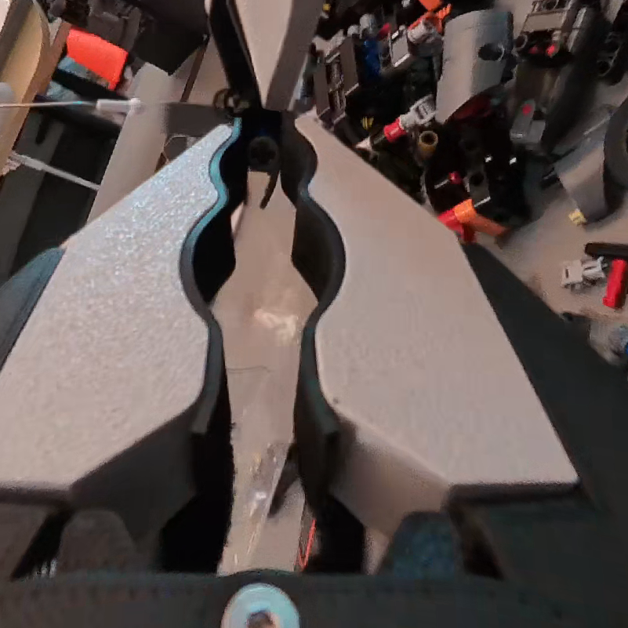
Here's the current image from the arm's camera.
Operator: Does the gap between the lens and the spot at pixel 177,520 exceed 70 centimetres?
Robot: nope
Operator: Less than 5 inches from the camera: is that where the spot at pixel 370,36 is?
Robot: nope
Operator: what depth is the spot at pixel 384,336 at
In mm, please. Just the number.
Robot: 83
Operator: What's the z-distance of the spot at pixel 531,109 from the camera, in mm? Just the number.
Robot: 223
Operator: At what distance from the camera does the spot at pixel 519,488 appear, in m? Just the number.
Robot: 0.069
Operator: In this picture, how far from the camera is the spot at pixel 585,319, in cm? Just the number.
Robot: 21.6
